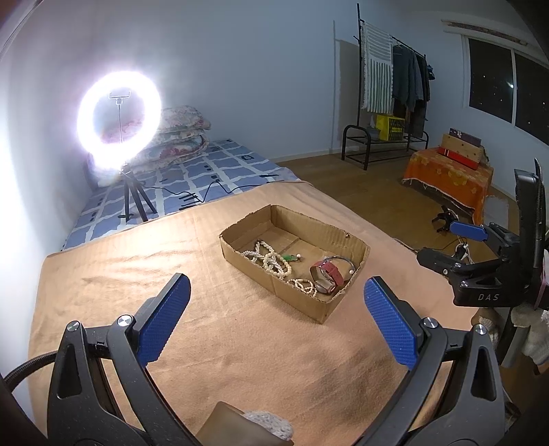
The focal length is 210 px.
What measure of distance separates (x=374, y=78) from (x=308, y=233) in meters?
1.946

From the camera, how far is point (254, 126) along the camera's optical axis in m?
1.734

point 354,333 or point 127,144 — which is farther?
point 127,144

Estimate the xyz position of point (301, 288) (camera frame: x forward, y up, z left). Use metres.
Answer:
(0.365, -0.127, -0.047)

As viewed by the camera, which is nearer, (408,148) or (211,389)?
(211,389)

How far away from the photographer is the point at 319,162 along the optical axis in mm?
2009

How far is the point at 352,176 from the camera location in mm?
1712

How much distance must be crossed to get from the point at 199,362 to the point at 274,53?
2036 millimetres

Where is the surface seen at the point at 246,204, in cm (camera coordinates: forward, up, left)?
(64.6, 3.9, 8.9)

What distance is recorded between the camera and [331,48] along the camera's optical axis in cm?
161.8

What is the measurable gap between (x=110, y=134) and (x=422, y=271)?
1.386m

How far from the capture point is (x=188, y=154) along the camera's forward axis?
111.9cm

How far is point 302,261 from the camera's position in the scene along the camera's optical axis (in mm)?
435

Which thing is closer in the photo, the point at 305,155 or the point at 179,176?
the point at 179,176

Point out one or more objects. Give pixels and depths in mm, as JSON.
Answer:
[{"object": "blue checked mattress", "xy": [205, 171], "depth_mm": 966}, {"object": "tan blanket", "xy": [120, 274], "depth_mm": 389}]

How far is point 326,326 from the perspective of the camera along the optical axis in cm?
30.8

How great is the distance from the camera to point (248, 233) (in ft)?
1.602

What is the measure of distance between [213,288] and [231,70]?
165.8 centimetres
